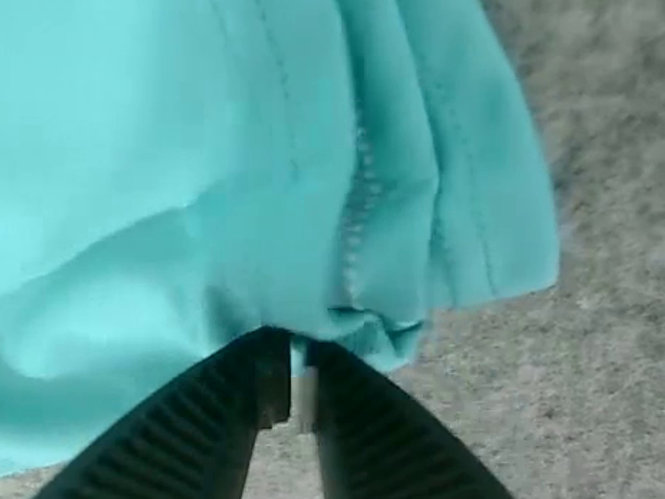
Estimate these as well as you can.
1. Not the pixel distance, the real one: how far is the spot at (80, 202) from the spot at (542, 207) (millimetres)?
about 83 millimetres
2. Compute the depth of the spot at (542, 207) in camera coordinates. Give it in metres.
about 0.115 metres
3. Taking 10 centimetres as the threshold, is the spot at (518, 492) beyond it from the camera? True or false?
true
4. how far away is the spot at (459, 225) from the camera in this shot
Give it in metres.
about 0.117 metres
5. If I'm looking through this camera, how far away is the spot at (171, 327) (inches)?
about 5.3 inches
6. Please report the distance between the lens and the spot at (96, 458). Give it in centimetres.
about 9.1 centimetres
